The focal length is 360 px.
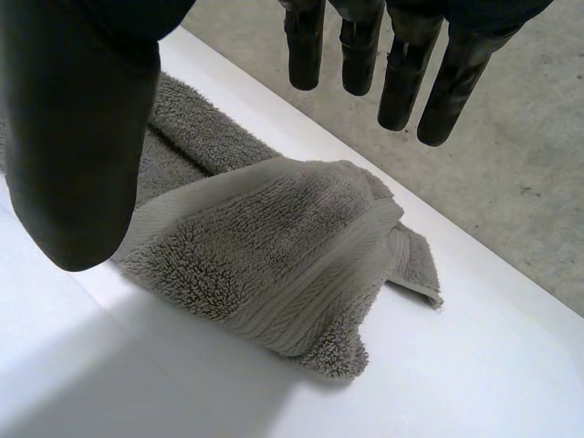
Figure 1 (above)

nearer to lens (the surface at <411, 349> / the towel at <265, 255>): the towel at <265, 255>
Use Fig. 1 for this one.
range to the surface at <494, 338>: 12.8 inches
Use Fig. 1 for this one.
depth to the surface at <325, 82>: 25.2 inches
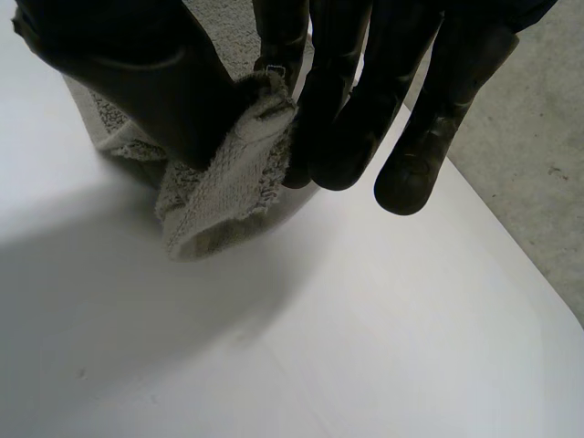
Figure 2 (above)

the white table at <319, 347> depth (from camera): 7.3 inches
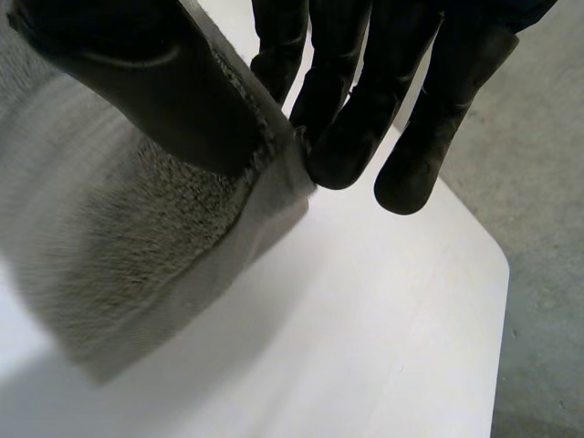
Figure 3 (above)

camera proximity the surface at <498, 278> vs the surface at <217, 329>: the surface at <217, 329>
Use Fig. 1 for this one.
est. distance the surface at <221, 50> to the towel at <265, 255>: 25.0 inches
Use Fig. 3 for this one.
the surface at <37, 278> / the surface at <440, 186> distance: 22.7 inches
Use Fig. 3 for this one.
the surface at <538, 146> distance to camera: 21.3 inches
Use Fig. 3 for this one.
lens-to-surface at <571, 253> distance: 22.7 inches
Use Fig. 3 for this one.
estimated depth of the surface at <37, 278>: 7.7 inches
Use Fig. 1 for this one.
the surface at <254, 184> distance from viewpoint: 8.2 inches
